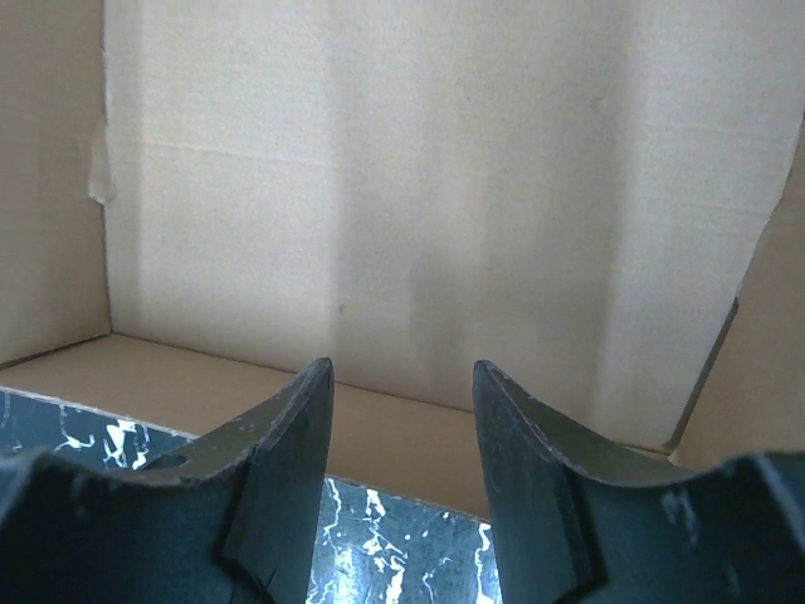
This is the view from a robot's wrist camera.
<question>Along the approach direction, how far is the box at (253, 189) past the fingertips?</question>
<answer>It's 8.0 cm.</answer>
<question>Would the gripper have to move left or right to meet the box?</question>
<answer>It's left for the box.</answer>
